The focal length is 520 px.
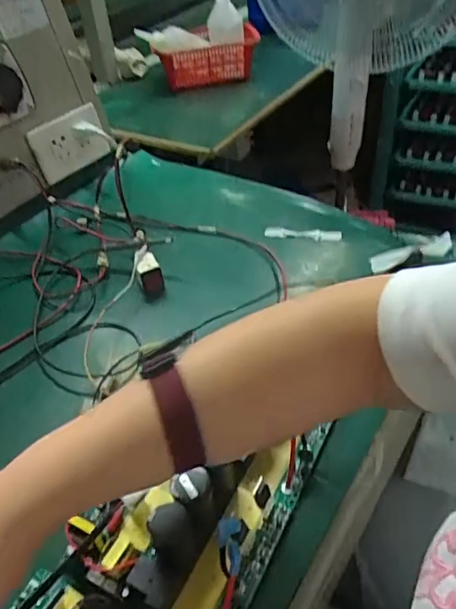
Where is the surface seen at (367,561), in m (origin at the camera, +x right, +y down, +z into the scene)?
(0.146, 0.269, 0.542)

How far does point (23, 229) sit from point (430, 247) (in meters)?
0.516

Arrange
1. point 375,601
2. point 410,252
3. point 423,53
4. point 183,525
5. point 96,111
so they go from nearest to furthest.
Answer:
point 183,525, point 375,601, point 410,252, point 96,111, point 423,53

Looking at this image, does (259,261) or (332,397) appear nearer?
(332,397)

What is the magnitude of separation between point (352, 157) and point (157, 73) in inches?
17.92

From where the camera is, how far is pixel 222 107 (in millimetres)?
1031

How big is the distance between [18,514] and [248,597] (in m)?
0.176

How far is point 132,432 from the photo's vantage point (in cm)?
28.5

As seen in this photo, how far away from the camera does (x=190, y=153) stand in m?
0.857

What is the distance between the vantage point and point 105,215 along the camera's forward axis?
2.328 feet

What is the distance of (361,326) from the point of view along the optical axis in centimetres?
31.5

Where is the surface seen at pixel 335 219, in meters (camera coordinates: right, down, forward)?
(0.136, -0.108, 0.662)

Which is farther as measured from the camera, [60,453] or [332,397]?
[332,397]

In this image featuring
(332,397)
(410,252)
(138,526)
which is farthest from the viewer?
(410,252)

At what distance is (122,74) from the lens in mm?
1081

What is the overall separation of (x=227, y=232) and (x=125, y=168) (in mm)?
233

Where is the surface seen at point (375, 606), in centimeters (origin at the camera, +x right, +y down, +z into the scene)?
(15.1, 31.0, 53.1)

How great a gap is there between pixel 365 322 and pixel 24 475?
0.696 ft

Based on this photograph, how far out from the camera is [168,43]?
941mm

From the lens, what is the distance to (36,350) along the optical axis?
53.5 centimetres

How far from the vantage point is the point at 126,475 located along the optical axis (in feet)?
0.957

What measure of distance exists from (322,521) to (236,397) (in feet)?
0.584

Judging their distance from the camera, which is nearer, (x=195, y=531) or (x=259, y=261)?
(x=195, y=531)
